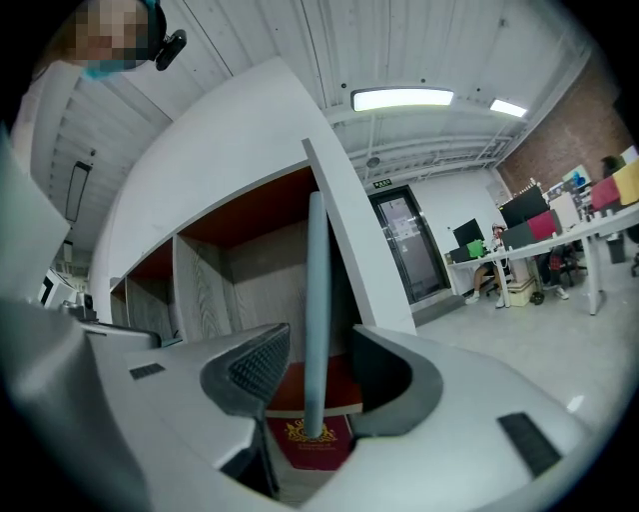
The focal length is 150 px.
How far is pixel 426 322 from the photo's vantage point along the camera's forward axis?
2046mm

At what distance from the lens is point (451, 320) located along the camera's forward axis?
1743mm

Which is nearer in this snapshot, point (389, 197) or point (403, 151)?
point (403, 151)

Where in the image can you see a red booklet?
(310, 440)

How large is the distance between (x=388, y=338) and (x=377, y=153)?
2.667 m

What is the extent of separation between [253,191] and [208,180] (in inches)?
14.85

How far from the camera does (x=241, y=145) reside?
392mm

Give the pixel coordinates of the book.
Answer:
(316, 300)

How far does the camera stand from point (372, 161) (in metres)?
1.906

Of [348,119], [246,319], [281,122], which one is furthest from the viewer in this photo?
[348,119]

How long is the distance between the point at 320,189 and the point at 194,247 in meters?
0.246

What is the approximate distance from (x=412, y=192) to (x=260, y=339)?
3.713 metres

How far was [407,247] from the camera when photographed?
9.058 feet

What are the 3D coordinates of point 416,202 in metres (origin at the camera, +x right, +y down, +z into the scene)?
(2.042, -1.083, 2.800)

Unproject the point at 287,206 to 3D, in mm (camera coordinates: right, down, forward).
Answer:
(-55, -76, 235)

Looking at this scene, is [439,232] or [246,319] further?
[439,232]

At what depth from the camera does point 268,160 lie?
352 millimetres

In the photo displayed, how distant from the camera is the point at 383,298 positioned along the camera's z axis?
0.242 m

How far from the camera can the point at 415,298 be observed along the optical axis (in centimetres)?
254.8
